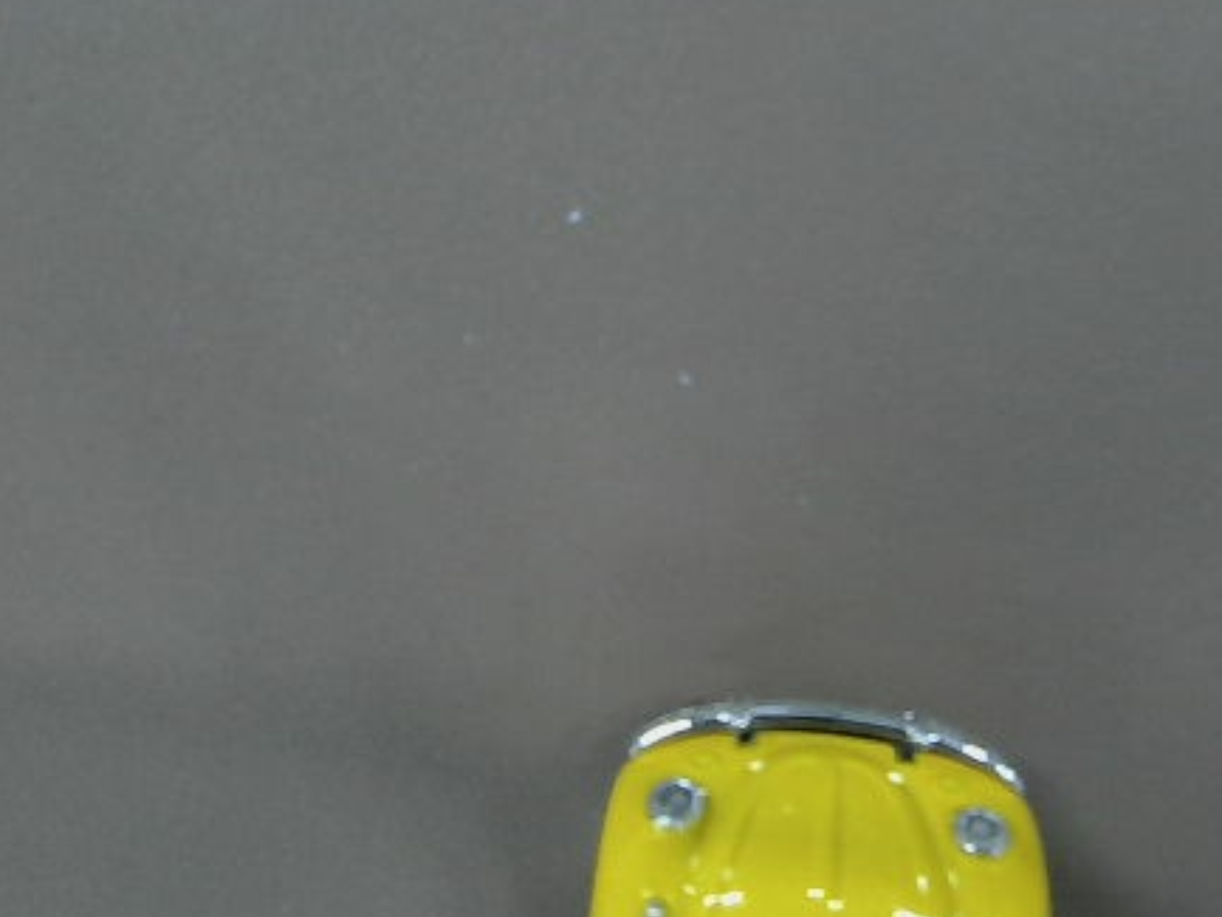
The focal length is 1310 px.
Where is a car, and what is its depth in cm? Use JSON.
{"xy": [797, 847], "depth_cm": 13.0}
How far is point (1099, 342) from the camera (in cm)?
15.4
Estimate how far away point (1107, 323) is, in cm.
15.4
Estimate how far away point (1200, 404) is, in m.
0.155
